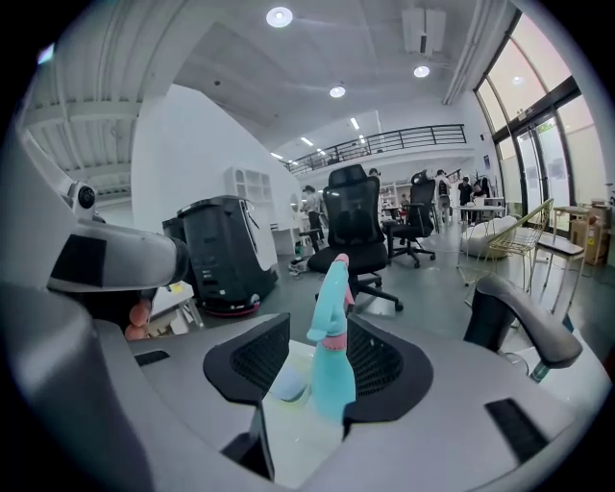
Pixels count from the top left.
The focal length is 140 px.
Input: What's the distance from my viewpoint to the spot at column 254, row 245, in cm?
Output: 124.6 cm.
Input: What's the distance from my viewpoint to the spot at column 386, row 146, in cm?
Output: 402.5 cm.
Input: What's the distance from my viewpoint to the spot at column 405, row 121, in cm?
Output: 372.8 cm.
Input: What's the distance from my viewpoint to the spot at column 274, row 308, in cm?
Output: 111.1 cm.
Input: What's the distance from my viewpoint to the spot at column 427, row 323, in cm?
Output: 66.0 cm.
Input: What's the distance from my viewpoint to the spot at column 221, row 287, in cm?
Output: 100.6 cm.
